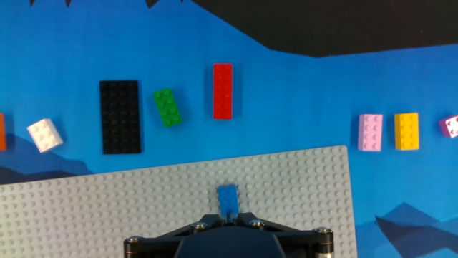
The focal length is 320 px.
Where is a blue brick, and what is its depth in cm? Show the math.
Position in the image: (227, 190)
Endpoints: (219, 201), (237, 199)
Span in pixels = √((237 − 219)² + (201 − 199)²) = 18 px
True span ≈ 1.6 cm
Depth = focal length × true span / span in pixels = 320 × 1.6 / 18 = 28.4 cm
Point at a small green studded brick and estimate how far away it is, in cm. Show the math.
Position in the image: (164, 99)
Endpoints: (160, 90), (174, 125)
Span in pixels = √((174 − 160)² + (125 − 90)²) = 38 px
True span ≈ 3.2 cm
Depth = focal length × true span / span in pixels = 320 × 3.2 / 38 = 26.9 cm
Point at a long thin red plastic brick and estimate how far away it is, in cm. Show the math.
Position in the image: (222, 68)
Endpoints: (222, 64), (222, 119)
Span in pixels = 119 − 64 = 55 px
True span ≈ 4.8 cm
Depth = focal length × true span / span in pixels = 320 × 4.8 / 55 = 27.9 cm
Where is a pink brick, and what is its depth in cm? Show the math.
Position in the image: (371, 121)
Endpoints: (369, 151), (371, 113)
Span in pixels = √((371 − 369)² + (151 − 113)²) = 38 px
True span ≈ 3.3 cm
Depth = focal length × true span / span in pixels = 320 × 3.3 / 38 = 27.8 cm
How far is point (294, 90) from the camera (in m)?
0.291
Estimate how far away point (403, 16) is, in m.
0.291
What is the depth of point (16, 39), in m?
0.278
